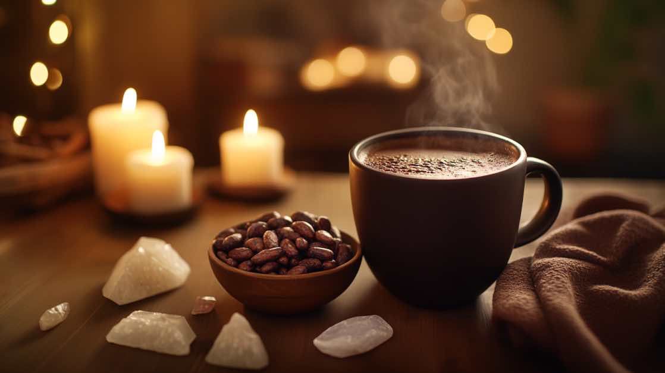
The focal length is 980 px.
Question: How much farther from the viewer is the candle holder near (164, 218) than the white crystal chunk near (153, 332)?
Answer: 18.1cm.

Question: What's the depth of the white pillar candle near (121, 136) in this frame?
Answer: 81.6cm.

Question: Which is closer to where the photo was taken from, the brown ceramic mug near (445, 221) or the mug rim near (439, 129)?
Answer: The brown ceramic mug.

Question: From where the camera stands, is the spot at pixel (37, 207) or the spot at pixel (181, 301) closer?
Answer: The spot at pixel (181, 301).

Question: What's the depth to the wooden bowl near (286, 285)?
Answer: 56.9cm.

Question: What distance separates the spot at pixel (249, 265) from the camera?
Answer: 58.0cm.

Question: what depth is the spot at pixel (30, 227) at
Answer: 73.4cm.

